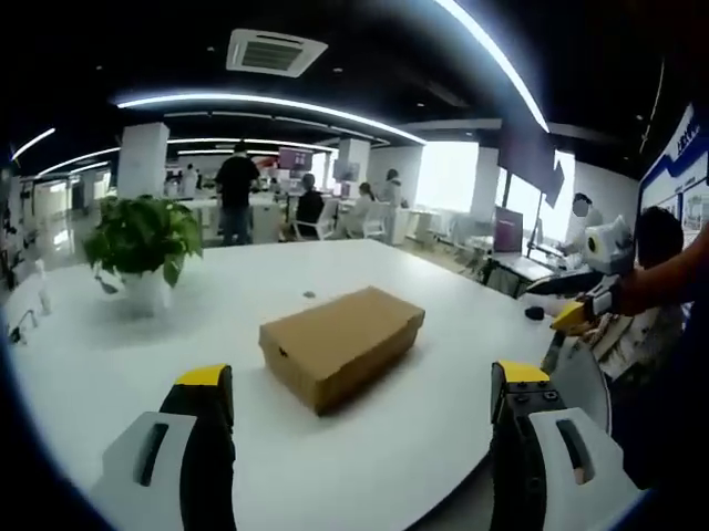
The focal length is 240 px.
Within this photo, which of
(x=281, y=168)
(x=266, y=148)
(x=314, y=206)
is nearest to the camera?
(x=314, y=206)

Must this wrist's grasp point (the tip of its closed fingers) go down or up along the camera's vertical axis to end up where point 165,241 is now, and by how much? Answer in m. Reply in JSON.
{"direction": "up", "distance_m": 0.102}

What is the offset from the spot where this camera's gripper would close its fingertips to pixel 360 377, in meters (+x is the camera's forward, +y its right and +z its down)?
(0.232, -0.002, 0.139)

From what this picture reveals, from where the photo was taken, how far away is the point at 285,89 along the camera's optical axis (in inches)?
124.13

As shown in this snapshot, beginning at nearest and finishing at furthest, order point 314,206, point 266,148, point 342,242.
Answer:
point 342,242, point 314,206, point 266,148

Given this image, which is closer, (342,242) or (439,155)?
(342,242)

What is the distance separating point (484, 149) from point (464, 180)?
0.932 m

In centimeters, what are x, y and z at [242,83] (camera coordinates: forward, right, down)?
(261.4, -200.2, -298.2)

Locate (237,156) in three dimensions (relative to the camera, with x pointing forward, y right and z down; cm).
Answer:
(227.4, -148.4, -126.8)

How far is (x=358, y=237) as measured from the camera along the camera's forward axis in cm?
341.0

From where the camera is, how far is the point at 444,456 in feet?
0.778

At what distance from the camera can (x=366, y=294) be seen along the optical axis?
20.72 inches

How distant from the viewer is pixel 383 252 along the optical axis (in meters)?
1.227

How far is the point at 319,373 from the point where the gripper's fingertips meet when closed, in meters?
0.193

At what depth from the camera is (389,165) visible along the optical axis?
630.0 centimetres

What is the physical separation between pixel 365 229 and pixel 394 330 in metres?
3.026

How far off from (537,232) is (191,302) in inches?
95.43

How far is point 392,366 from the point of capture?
43.4cm

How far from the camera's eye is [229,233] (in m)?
2.537

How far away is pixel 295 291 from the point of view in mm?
695

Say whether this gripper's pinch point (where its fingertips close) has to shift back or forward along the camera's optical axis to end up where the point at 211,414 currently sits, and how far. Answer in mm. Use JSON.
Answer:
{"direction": "back", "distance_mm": 66}

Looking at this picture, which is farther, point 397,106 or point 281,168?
point 397,106

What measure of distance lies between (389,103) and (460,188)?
2.527m

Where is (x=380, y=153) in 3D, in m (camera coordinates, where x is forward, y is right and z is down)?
(6.500, 0.526, -3.329)

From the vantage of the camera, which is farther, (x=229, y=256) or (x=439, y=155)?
(x=439, y=155)

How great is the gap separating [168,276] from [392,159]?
263.04 inches

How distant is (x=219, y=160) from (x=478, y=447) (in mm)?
7331
